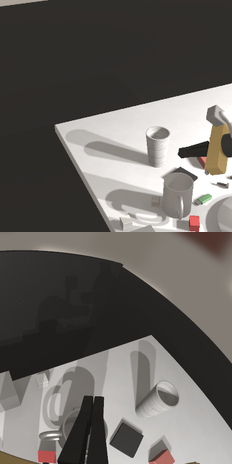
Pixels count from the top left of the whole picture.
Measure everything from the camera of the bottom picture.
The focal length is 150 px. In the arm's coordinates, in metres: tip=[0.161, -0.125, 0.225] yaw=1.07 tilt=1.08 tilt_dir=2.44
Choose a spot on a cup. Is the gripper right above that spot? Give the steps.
Cup: at (155, 402)
Spot straight below the gripper: (66, 436)
Error right in the picture ≈ 0.164 m
Error up in the picture ≈ 0.073 m
Picture right, in the arm's axes = (cos(yaw), sin(yaw)) = (cos(1.07), sin(1.07)) = (0.480, 0.877)
Picture up, in the arm's axes = (-sin(yaw), cos(yaw)) = (-0.877, 0.480)
Move = error right × picture right + error up × picture up = 0.164 × (0.480, 0.877) + 0.073 × (-0.877, 0.480) = (0.015, 0.179) m
Goal = tip + move = (0.161, -0.125) + (0.015, 0.179) = (0.176, 0.054) m
Length of the move = √(0.015² + 0.179²) = 0.180 m
Lined up (within 0.02 m)? 0.180 ≥ 0.02, so no
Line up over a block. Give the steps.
Block: at (47, 457)
Spot straight below the gripper: (66, 436)
Error right in the picture ≈ -0.032 m
Error up in the picture ≈ -0.052 m
Picture right, in the arm's axes = (cos(yaw), sin(yaw)) = (cos(1.07), sin(1.07)) = (0.480, 0.877)
Picture up, in the arm's axes = (-sin(yaw), cos(yaw)) = (-0.877, 0.480)
Move = error right × picture right + error up × picture up = -0.032 × (0.480, 0.877) + (-0.052) × (-0.877, 0.480) = (0.030, -0.053) m
Goal = tip + move = (0.161, -0.125) + (0.030, -0.053) = (0.191, -0.178) m
Length of the move = √(0.030² + (-0.053)²) = 0.061 m
Already lined up (within 0.02 m)? 0.061 ≥ 0.02, so no
